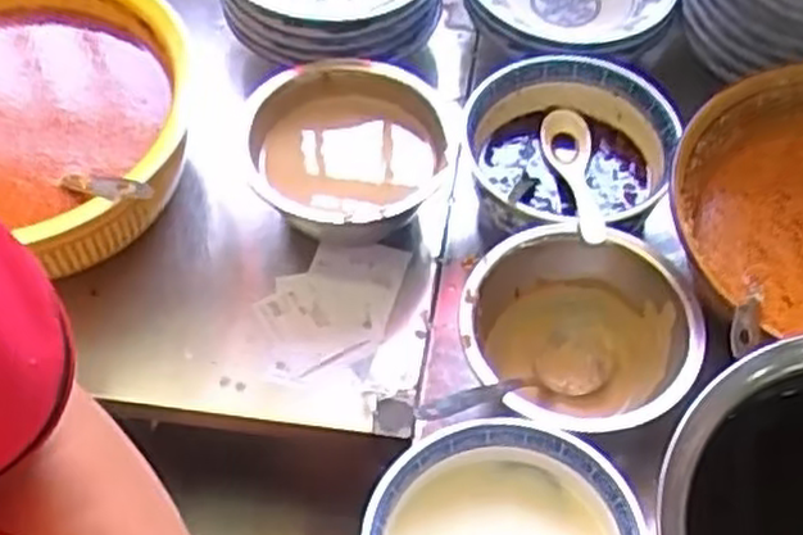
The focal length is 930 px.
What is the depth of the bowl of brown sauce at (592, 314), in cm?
71.1
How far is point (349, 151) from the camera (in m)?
0.764
